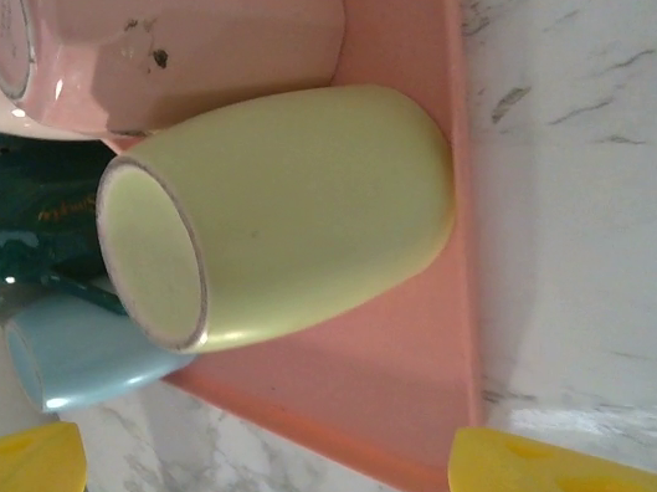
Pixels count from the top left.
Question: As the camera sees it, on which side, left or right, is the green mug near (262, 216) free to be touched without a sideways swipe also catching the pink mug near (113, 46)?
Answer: right

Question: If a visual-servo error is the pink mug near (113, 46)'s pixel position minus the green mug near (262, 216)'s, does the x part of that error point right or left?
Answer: left

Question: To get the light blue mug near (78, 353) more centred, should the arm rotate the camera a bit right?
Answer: no

